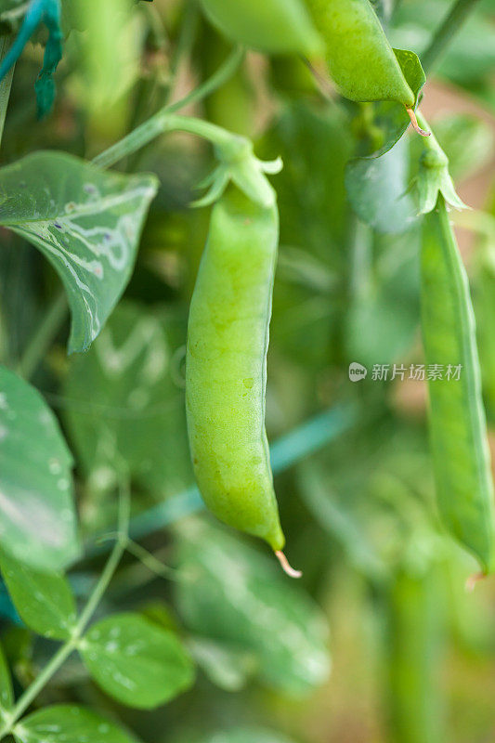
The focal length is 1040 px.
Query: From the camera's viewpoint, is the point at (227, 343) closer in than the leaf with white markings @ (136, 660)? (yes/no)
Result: Yes
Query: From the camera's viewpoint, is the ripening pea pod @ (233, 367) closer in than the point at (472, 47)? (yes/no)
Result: Yes
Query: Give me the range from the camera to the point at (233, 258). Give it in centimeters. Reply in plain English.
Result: The point at (233, 258) appears at a camera distance of 19.4 cm.
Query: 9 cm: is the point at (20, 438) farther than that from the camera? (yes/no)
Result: Yes
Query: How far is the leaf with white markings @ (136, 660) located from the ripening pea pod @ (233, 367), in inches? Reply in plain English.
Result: The estimated distance from the ripening pea pod @ (233, 367) to the leaf with white markings @ (136, 660) is 3.3 in.
